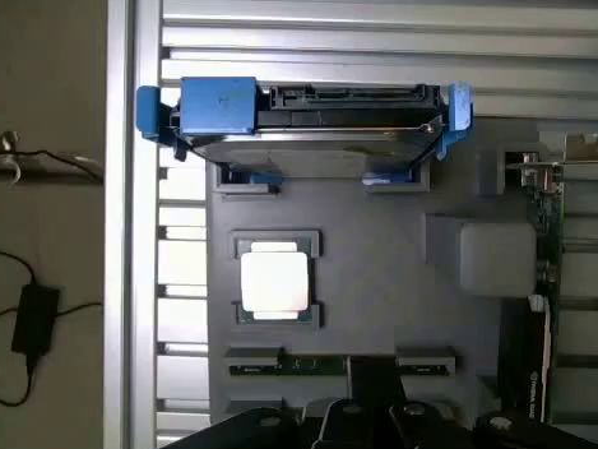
The distance separating pixel (499, 166) and the grey tray at (371, 262) is roughly 9.9 cm.
The grey tray at (371, 262) sits 32.5 cm from the camera.
Along the camera's viewing axis, the ram at (295, 365) is 32.6 cm out.
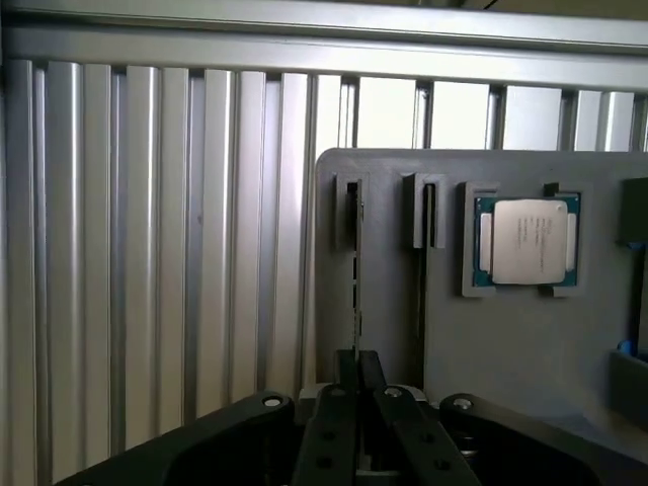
The distance separating pixel (135, 174) and pixel (184, 268) is roughly 5.6 cm.
The processor chip at (527, 240) sits 19.5 cm from the camera.
Along the camera's viewing axis, the grey holder at (506, 354) is 21.3 cm out.
